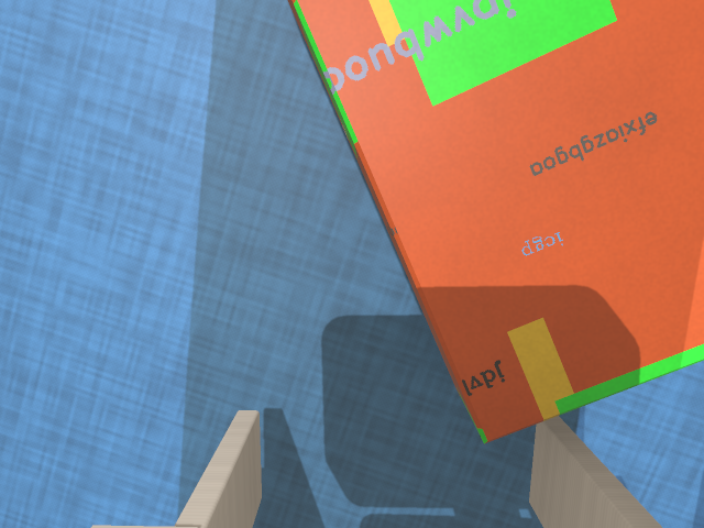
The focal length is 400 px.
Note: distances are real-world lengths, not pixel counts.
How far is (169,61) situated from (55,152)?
0.122 feet

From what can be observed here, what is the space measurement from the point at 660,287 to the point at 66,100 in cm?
13.5

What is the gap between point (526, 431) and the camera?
4.02 inches

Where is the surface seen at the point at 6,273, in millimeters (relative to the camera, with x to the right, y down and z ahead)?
(-91, 2, 104)

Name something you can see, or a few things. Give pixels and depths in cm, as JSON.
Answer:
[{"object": "box", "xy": [532, 184], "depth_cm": 6.9}]

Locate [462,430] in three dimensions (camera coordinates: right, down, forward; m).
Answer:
(0.029, 0.043, 0.103)

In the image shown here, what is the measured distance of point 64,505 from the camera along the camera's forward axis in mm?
111

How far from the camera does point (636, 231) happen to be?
69 millimetres

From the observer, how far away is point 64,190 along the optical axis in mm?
101

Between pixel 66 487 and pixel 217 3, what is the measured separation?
133 mm

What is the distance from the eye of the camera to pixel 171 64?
0.097 m

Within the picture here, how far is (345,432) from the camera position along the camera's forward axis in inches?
4.12

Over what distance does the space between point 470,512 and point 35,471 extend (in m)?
0.119

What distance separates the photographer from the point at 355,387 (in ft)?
0.338

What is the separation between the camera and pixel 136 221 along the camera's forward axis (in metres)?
0.101
